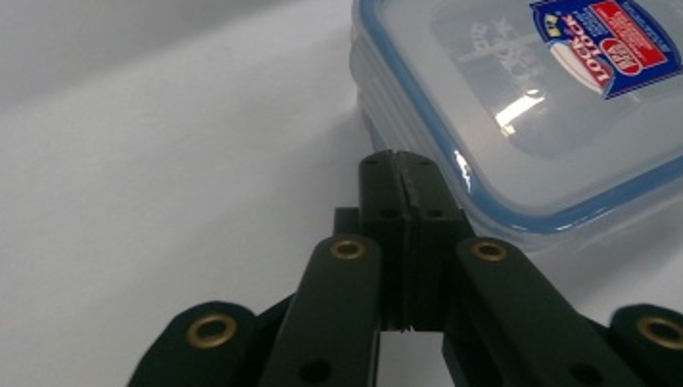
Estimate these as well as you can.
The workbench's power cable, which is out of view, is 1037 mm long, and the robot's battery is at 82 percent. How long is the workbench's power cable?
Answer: The workbench's power cable is 1037 mm long.
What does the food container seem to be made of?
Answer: Clear plastic
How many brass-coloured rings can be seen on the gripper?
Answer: There are four brass-coloured rings on the gripper.
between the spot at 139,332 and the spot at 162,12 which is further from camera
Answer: the spot at 162,12
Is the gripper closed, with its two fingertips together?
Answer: Yes, it's closed.
